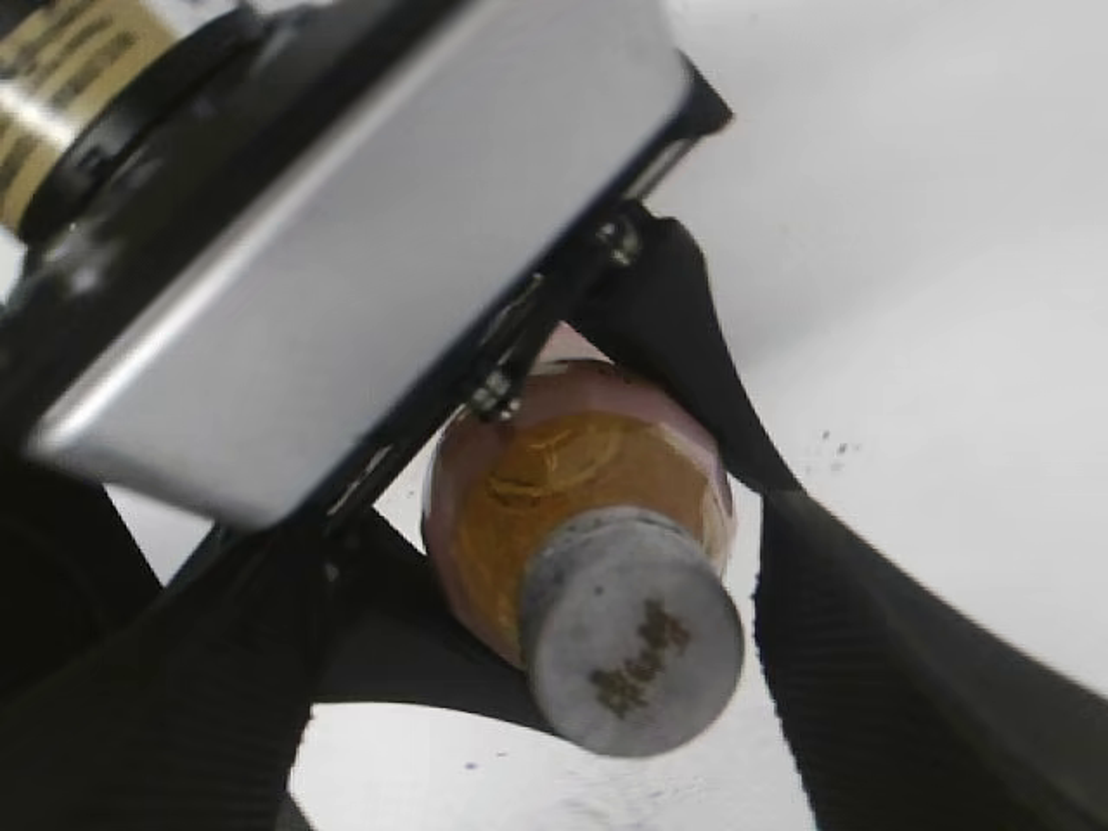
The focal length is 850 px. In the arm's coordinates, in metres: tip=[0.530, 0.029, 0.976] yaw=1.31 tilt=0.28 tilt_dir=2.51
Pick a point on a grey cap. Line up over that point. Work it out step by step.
Grey cap: pixel (629, 618)
Going straight down, the gripper lands at: (549, 561)
Gap right in the picture ~ 0.010 m
Gap up in the picture ~ -0.006 m
Picture right, in the arm's axes = (cos(yaw), sin(yaw)) = (cos(1.31), sin(1.31)) = (0.258, 0.966)
Picture up, in the arm's axes = (-sin(yaw), cos(yaw)) = (-0.966, 0.258)
Move = gap right * picture right + gap up * picture up = 0.010 * (0.258, 0.966) + (-0.006) * (-0.966, 0.258) = (0.008, 0.008) m
Goal = tip + move = (0.530, 0.029) + (0.008, 0.008) = (0.538, 0.037) m
Distance to move = sqrt(0.008**2 + 0.008**2) = 0.011 m
Lined up before the move (within 0.02 m)? 0.011 < 0.02, so yes
